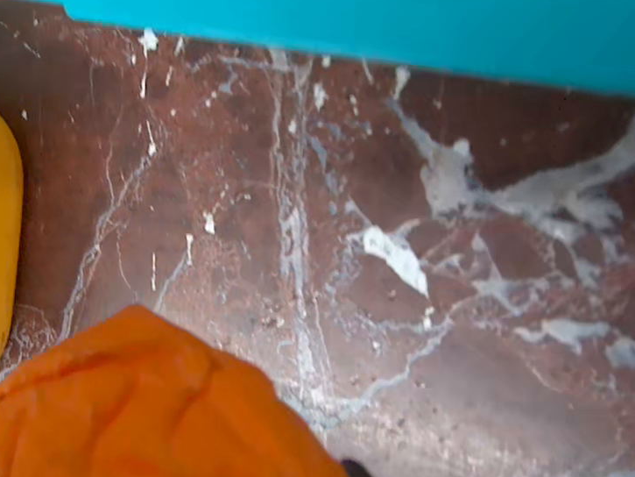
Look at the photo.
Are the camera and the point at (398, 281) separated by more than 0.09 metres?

yes

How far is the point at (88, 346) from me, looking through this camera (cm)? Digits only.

8.9

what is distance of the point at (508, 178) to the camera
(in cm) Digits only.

21.8

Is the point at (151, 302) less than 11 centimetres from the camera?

no

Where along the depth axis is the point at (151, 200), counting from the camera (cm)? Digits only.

25.8

